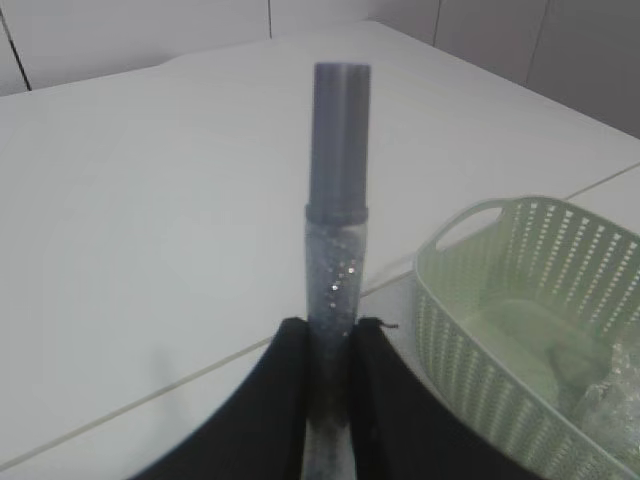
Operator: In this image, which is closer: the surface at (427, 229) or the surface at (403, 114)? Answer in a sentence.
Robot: Looking at the surface at (427, 229) and the surface at (403, 114), what sits nearer the lens is the surface at (427, 229).
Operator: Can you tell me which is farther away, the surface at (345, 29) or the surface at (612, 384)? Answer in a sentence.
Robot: Of the surface at (345, 29) and the surface at (612, 384), the more remote from the camera is the surface at (345, 29).
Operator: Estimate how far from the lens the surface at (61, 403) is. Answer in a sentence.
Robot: The camera is separated from the surface at (61, 403) by 33.5 cm.
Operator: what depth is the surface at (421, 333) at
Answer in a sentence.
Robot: The z-distance from the camera to the surface at (421, 333) is 32.1 cm.
